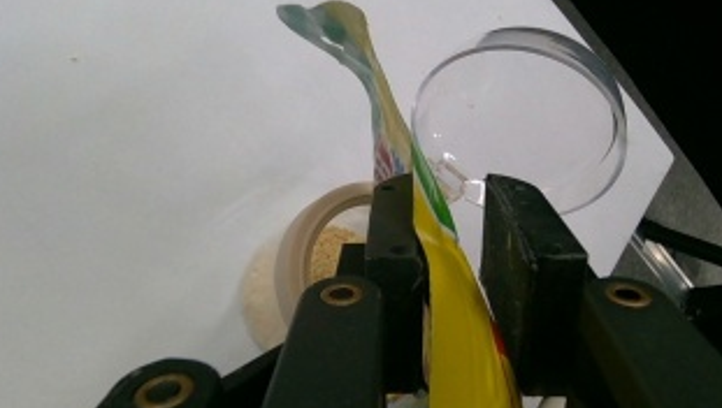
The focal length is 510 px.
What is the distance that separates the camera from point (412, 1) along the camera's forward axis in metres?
0.373

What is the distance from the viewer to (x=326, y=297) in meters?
0.074

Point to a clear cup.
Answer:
[525, 121]

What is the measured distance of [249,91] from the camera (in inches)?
12.03

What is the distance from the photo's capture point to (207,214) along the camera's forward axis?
0.279m

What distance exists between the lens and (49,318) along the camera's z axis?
240 millimetres

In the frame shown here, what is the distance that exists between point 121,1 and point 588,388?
30.7cm

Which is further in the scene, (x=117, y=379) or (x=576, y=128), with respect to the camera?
(x=117, y=379)

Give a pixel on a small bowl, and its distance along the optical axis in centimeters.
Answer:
[295, 270], 19.6 centimeters

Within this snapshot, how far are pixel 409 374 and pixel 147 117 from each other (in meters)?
0.244

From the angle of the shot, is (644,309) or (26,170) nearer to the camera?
(644,309)

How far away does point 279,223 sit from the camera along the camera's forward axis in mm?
293

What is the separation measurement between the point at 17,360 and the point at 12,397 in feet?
0.051

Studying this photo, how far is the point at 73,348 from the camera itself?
24.0 centimetres

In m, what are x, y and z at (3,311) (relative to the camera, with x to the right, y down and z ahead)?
(-0.157, 0.048, 0.234)

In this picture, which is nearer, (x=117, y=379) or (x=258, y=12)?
(x=117, y=379)

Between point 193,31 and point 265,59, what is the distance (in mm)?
43

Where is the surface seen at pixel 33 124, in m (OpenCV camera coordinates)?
(-0.158, -0.039, 0.258)

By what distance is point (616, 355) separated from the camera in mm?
60
